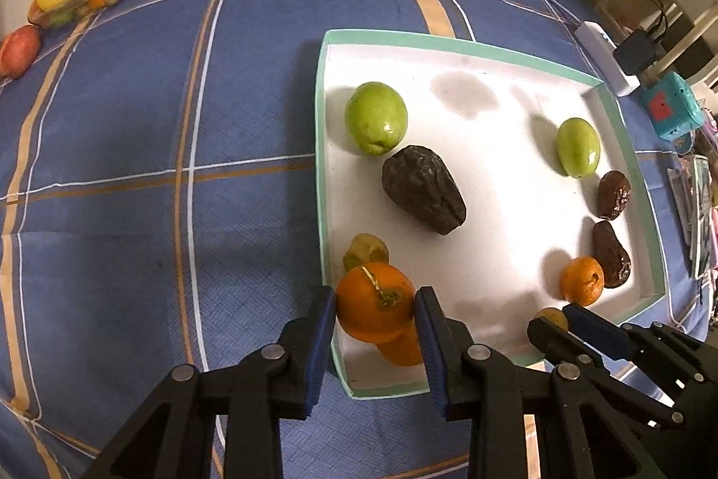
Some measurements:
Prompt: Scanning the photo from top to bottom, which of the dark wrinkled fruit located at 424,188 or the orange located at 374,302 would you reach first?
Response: The dark wrinkled fruit.

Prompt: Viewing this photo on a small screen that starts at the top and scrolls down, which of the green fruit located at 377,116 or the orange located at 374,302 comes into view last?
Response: The orange.

